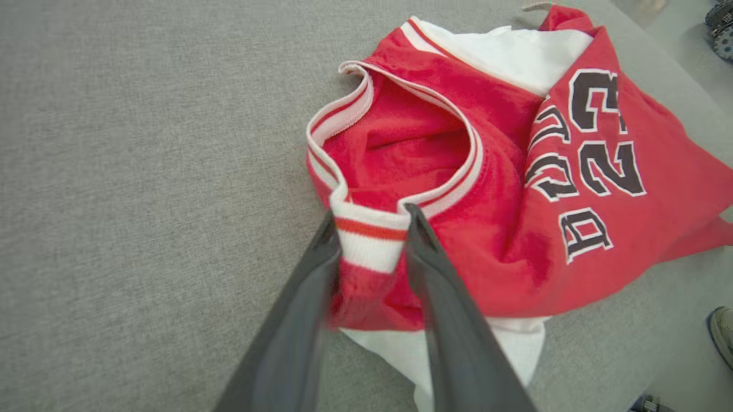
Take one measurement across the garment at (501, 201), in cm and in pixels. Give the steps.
True size: about 21.1 cm
Opposite edges: (389, 34), (573, 308)
Apparent size = sqrt((573 - 389)^2 + (308 - 34)^2) = 330 px
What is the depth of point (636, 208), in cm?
18.6
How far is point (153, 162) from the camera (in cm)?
14.3
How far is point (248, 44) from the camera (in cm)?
19.4
